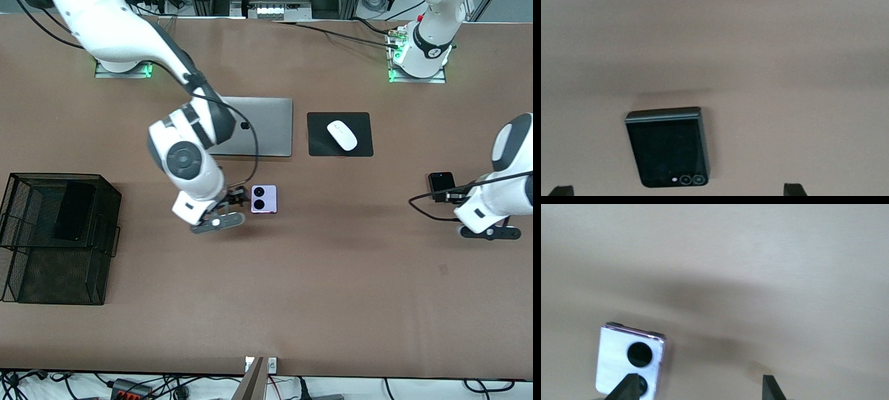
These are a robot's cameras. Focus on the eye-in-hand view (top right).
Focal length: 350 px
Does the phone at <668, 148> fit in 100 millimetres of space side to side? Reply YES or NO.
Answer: YES.
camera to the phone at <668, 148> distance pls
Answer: 341 millimetres.
